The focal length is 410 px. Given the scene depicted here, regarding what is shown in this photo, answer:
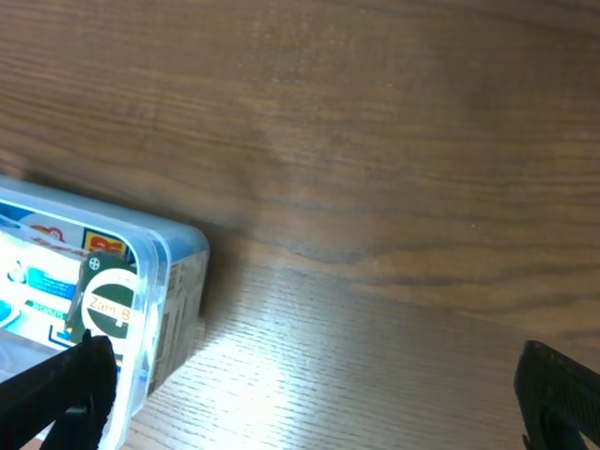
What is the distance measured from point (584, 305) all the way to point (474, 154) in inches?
4.79

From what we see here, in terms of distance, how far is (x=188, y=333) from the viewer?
0.973 ft

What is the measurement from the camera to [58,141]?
34.2cm

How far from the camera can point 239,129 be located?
11.95 inches

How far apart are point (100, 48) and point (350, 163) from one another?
0.222 meters

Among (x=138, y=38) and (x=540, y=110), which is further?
(x=138, y=38)

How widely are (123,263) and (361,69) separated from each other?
0.685 ft

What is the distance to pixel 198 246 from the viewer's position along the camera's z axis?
291 mm

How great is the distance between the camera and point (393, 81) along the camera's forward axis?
0.275m

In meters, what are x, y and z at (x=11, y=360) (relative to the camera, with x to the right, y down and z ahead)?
(-0.230, 0.108, 0.330)

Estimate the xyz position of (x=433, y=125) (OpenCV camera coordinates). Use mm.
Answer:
(90, -67, 271)

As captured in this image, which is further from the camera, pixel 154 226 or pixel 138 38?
pixel 138 38

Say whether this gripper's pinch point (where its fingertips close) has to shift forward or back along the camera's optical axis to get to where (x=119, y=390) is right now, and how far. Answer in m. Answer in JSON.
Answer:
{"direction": "forward", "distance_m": 0.137}

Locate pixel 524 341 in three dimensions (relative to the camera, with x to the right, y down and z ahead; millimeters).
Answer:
(151, 79, 266)

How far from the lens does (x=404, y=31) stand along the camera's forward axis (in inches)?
10.68

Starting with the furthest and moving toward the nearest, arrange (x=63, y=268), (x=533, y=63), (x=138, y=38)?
1. (x=138, y=38)
2. (x=63, y=268)
3. (x=533, y=63)

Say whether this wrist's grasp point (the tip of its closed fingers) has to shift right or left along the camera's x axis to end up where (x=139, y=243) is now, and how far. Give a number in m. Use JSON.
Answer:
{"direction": "left", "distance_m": 0.093}

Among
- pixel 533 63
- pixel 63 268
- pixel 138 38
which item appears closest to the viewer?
pixel 533 63

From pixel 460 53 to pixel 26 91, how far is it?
0.346 m

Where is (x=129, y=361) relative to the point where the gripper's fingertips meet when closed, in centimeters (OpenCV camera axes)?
(-10.0, 4.4, 13.9)

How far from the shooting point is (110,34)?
0.324 m

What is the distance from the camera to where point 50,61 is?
0.339 meters

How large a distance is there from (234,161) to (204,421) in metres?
0.207

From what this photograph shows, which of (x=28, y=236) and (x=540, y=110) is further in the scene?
(x=28, y=236)

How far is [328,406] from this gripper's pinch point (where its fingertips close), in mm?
230

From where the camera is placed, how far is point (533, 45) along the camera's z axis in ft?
0.830

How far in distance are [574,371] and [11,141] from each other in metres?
0.420
